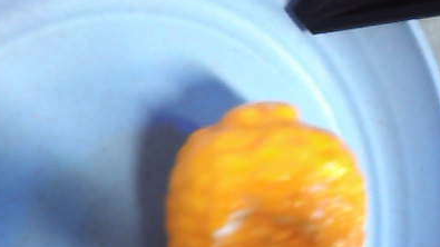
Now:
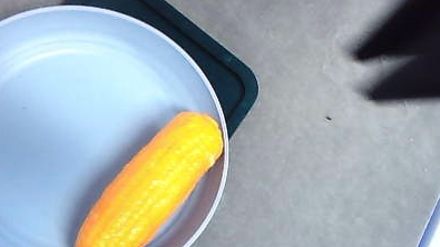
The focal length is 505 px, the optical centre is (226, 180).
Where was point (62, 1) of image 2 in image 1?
out of view
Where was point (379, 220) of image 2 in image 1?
out of view
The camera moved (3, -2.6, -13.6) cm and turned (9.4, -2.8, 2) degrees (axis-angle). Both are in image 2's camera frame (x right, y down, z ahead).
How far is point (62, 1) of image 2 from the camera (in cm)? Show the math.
Match in image 1: out of view, so can't triangulate
Depth ~ 40.2 cm
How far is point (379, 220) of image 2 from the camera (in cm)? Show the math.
Match in image 1: out of view, so can't triangulate
Depth ~ 44.4 cm
